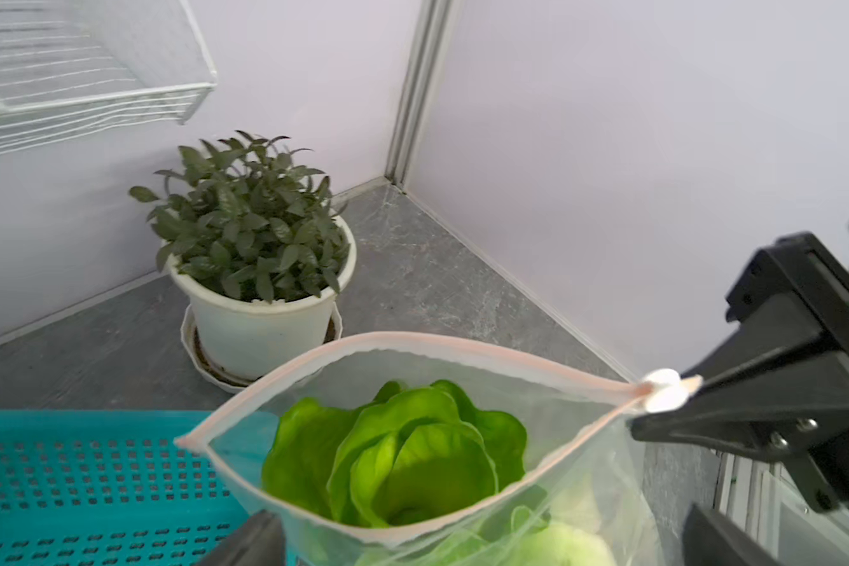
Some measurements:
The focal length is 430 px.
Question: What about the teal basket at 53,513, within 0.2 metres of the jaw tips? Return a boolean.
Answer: False

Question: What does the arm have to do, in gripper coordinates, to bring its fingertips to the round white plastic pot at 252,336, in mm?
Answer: 212 left, 128 down, 283 forward

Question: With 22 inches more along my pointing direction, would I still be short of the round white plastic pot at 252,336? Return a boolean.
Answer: False

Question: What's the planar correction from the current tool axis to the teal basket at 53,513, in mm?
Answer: 329 left, 204 down

